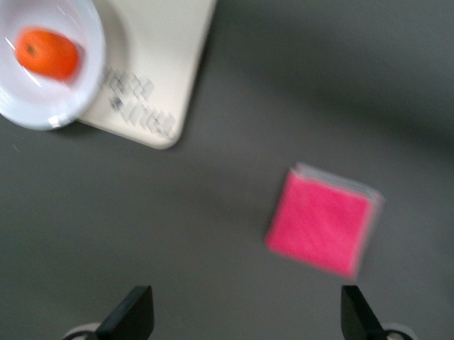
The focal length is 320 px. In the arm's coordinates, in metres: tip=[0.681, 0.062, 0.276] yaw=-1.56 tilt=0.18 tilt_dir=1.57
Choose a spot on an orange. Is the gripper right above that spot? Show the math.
Orange: pixel (46, 53)
Going straight down, the gripper lands at: (288, 206)
Error right in the image ≈ -0.312 m
Error up in the image ≈ 0.202 m
Image right, in the arm's axes = (cos(yaw), sin(yaw)) = (cos(-1.56), sin(-1.56)) = (0.011, -1.000)
Image up, in the arm's axes = (-sin(yaw), cos(yaw)) = (1.000, 0.011)
Move = error right * image right + error up * image up = -0.312 * (0.011, -1.000) + 0.202 * (1.000, 0.011) = (0.199, 0.314) m
Goal = tip + move = (0.681, 0.062) + (0.199, 0.314) = (0.880, 0.376) m
Distance to move = sqrt(0.199^2 + 0.314^2) = 0.372 m
Lined up (within 0.02 m)? 0.372 >= 0.02, so no
